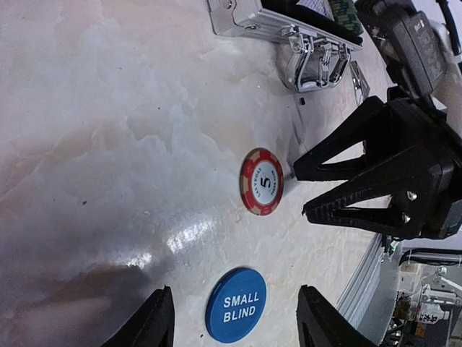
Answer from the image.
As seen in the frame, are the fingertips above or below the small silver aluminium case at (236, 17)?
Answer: In the frame, the fingertips are below the small silver aluminium case at (236, 17).
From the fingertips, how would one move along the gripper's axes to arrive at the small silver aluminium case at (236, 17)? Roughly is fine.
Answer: Go 0 cm right, 11 cm up and 8 cm forward.
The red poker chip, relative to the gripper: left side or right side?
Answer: Confirmed: right.
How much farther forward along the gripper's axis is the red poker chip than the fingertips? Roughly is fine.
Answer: 7 cm.
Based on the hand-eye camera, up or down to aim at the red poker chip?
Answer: It has to go up to point at the red poker chip.
